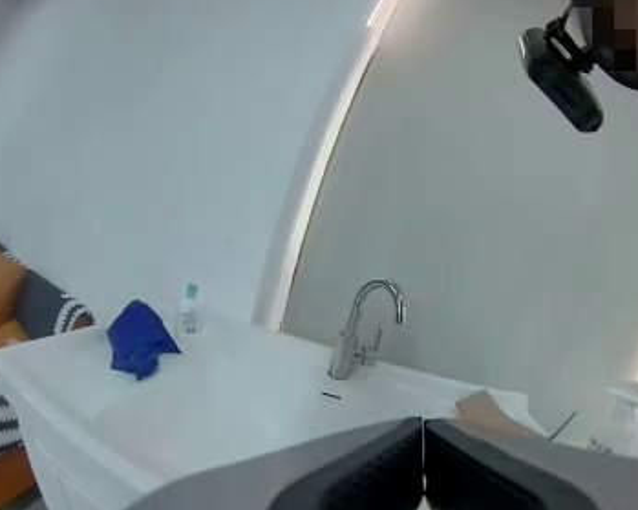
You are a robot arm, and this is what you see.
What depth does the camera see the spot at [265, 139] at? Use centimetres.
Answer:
around 77.3cm
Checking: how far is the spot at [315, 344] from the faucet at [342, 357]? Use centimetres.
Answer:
around 11.5cm
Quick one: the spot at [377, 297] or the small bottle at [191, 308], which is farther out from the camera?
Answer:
the spot at [377, 297]
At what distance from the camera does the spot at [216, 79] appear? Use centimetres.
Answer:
around 83.6cm
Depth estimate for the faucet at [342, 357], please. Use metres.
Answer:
around 0.614m
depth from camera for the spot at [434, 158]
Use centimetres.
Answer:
around 82.9cm
